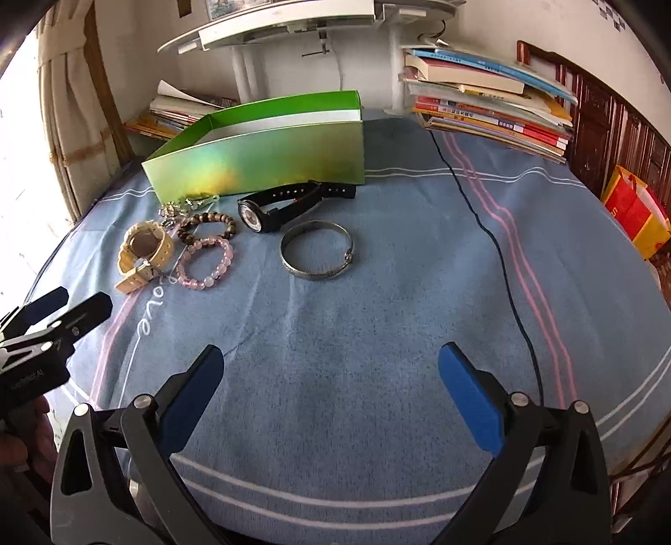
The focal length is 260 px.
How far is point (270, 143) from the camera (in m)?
0.233
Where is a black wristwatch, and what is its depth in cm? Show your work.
Position in the image: (310, 192)
Opposite edges: (241, 219), (351, 184)
Span in the image = √((351 - 241)² + (219 - 184)²) = 115 px
Real span ≈ 11.1 cm
Distance = focal length × real span / span in the image = 260 × 11.1 / 115 = 25.1 cm
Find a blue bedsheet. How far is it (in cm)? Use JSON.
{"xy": [331, 432], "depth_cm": 11.8}
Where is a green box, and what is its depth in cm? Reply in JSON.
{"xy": [248, 148], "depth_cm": 23.7}
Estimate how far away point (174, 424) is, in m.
0.060
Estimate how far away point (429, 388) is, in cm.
12.8
